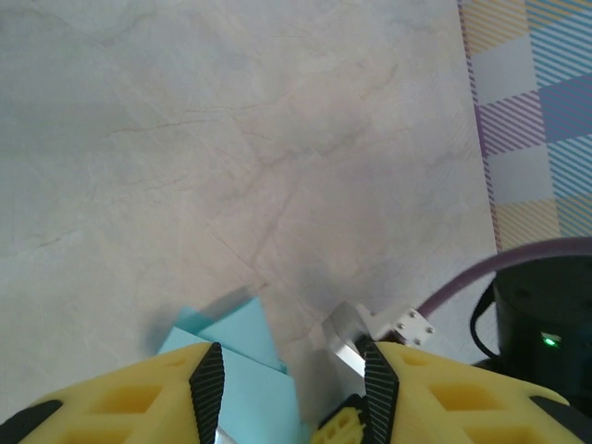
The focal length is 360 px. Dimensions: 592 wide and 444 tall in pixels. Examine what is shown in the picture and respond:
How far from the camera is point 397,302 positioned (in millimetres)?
355

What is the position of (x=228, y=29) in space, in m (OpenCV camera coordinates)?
(-0.041, -0.128, 0.238)

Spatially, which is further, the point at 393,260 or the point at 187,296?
the point at 393,260

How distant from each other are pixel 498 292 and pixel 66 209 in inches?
8.60

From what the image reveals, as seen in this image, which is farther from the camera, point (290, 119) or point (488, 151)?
point (488, 151)

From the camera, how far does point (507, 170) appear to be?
0.606m

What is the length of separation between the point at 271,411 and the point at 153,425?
0.661 ft

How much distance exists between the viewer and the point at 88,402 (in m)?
0.062

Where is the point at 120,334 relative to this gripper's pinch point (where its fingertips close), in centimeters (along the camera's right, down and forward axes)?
(-8.4, 1.9, 8.3)

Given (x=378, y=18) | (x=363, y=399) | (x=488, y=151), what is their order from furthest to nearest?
(x=488, y=151) > (x=378, y=18) > (x=363, y=399)

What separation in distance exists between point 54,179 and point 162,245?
0.059 metres

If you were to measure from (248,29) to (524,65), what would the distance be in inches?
20.31

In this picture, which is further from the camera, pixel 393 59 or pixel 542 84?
pixel 542 84

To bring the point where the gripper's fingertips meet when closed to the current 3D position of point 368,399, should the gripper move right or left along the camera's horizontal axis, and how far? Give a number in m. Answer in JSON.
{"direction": "right", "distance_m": 0.019}

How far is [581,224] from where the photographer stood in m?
0.549

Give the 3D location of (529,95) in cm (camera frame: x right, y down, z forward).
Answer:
(37.6, -20.1, 56.6)

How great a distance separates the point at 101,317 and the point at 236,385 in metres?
0.091

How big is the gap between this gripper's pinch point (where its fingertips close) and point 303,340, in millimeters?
176

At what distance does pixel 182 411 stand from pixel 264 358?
181 mm

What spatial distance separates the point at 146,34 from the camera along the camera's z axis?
0.199m

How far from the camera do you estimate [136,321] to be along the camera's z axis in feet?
0.595

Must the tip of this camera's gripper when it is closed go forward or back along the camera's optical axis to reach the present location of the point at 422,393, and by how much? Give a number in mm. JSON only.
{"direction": "back", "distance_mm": 29}

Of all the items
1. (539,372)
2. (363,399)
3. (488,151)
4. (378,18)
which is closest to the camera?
(539,372)

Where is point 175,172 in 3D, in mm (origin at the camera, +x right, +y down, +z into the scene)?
(-65, -28, 204)

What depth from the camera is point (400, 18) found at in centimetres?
42.0

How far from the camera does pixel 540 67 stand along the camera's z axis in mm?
550

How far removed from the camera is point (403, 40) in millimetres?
419
